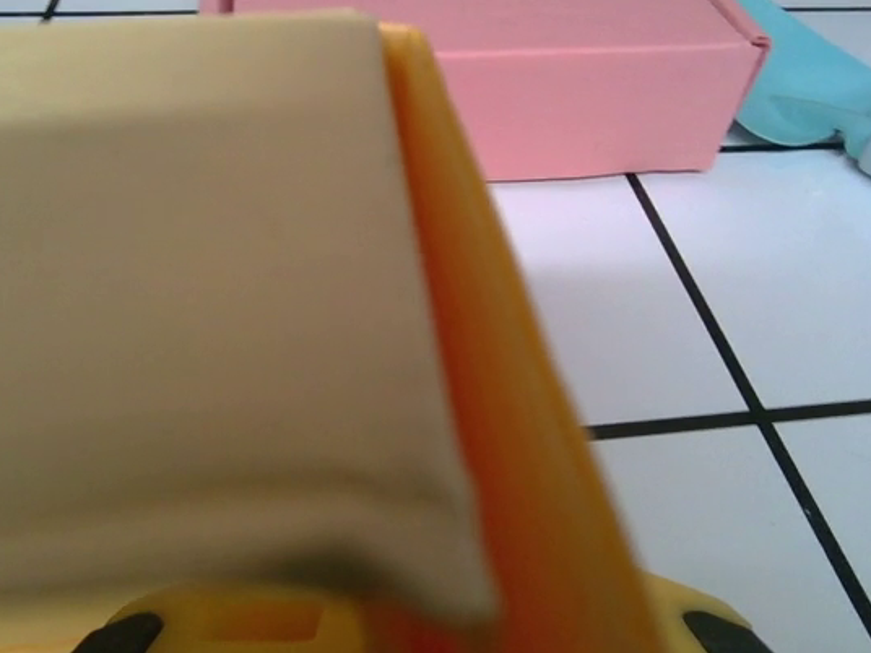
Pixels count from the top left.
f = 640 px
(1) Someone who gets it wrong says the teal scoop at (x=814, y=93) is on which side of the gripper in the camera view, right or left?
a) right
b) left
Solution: b
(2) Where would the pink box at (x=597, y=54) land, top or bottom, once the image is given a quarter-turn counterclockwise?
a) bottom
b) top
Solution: b
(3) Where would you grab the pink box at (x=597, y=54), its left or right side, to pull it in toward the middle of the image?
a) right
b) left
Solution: b
